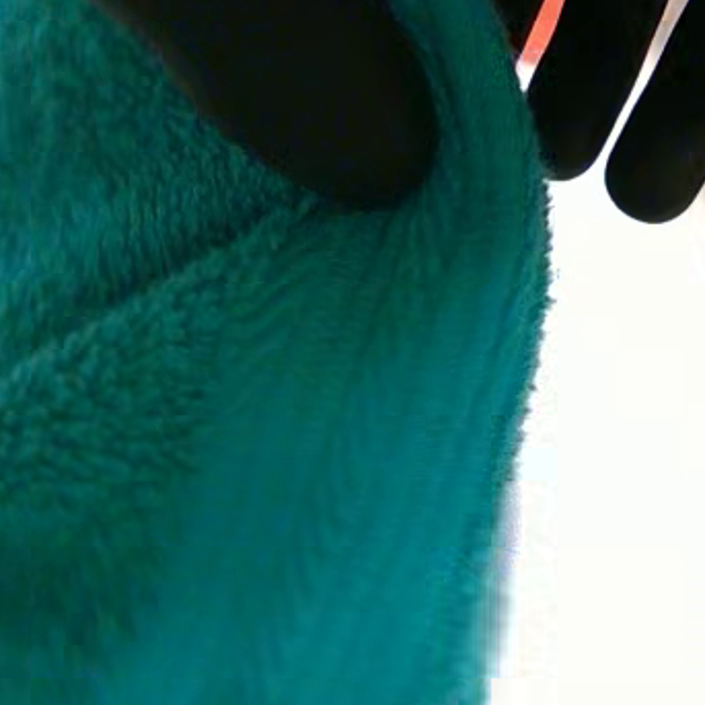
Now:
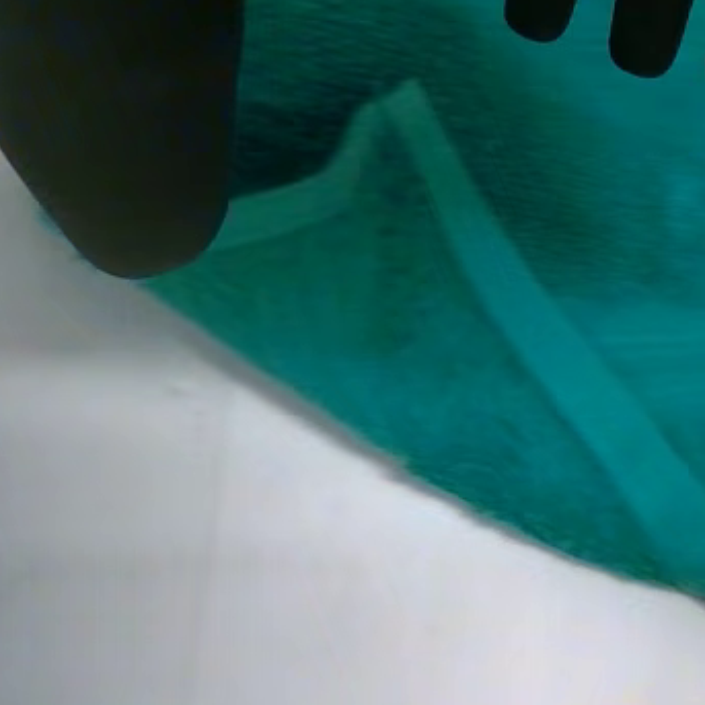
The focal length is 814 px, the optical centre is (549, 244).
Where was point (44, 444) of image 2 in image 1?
out of view
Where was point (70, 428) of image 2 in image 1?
out of view
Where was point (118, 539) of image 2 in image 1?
out of view
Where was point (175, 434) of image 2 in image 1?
out of view
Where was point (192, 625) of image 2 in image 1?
out of view
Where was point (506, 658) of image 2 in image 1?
out of view
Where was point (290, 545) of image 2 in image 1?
out of view
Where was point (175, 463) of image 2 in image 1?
out of view
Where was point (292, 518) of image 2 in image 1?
out of view
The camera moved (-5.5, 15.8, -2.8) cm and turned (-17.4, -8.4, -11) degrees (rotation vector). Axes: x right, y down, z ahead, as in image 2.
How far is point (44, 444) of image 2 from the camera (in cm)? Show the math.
Same point in image 1: out of view, so can't triangulate
Estimated depth: about 13.4 cm
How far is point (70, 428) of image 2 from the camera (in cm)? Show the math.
Same point in image 1: out of view, so can't triangulate
Estimated depth: about 13.7 cm
